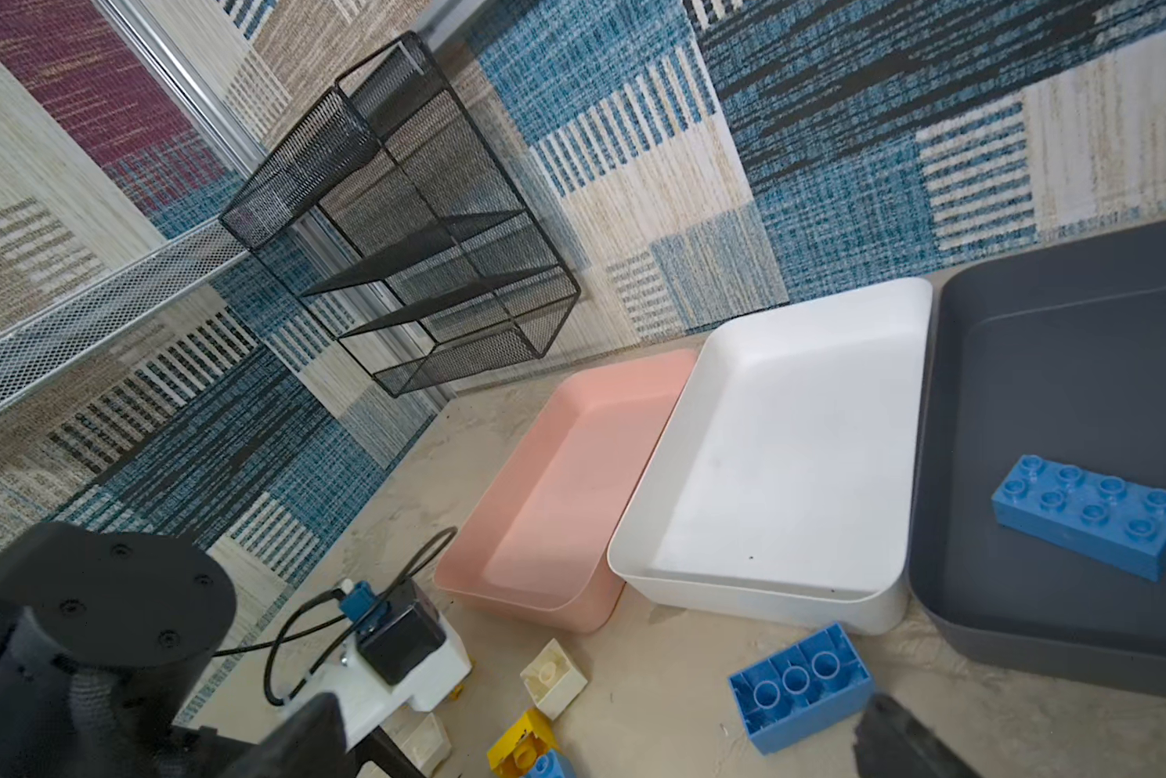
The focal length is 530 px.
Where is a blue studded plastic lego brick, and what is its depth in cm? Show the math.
Pixel: (1099, 515)
Edge pixels: (1075, 551), (1103, 475)
Span in pixels = √((1103 − 1075)² + (551 − 475)²) = 81 px
Physical span ≈ 3.5 cm
Depth = focal length × physical span / span in pixels = 530 × 3.5 / 81 = 22.9 cm
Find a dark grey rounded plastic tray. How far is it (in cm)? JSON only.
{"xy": [1156, 355], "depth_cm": 30.0}
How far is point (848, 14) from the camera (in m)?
0.41
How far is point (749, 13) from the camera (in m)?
0.43
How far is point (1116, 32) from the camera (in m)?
0.35
